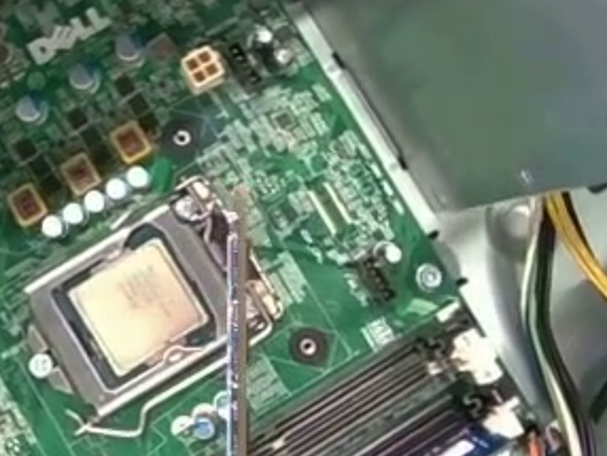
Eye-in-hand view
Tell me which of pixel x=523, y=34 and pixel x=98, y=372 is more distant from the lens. pixel x=98, y=372
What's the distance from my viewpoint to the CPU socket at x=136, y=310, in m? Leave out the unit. 0.248
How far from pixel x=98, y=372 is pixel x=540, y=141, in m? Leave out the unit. 0.140
